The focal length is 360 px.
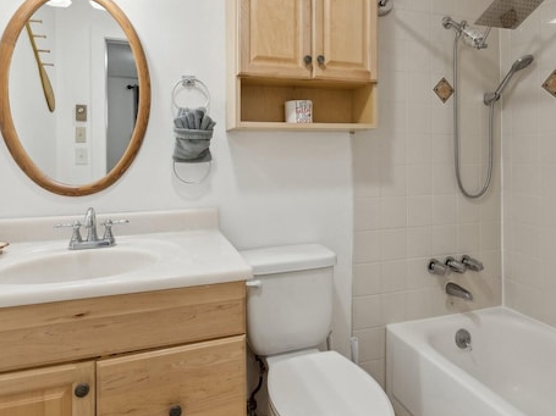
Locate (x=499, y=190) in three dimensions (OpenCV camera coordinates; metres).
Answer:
(1.19, -0.10, 1.99)

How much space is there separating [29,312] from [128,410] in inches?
13.4

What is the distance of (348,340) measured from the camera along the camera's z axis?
69.1 inches

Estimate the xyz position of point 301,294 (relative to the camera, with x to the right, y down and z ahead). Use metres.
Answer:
(0.09, 0.33, 1.41)

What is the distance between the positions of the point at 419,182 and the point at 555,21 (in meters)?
0.94

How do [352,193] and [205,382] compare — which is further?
[352,193]

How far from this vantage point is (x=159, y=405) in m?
0.94

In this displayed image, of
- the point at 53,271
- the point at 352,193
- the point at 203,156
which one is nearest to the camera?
the point at 53,271

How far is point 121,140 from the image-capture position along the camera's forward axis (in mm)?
1386

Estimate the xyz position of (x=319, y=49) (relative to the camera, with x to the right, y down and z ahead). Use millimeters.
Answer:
(159, -618, 1385)

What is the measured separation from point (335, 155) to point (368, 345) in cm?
93

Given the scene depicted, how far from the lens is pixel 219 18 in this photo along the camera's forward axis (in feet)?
4.86

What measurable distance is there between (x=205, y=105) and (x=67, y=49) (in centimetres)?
54

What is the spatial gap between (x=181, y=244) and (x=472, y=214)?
152 cm

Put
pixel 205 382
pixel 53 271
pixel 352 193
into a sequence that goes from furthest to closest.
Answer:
pixel 352 193 → pixel 53 271 → pixel 205 382

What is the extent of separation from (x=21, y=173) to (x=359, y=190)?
1399mm

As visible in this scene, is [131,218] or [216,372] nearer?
[216,372]

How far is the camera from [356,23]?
142 centimetres

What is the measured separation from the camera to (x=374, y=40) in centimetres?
145

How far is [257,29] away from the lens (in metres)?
1.31

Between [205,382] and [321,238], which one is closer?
[205,382]

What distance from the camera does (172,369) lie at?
941 millimetres

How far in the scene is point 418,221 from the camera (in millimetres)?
1842
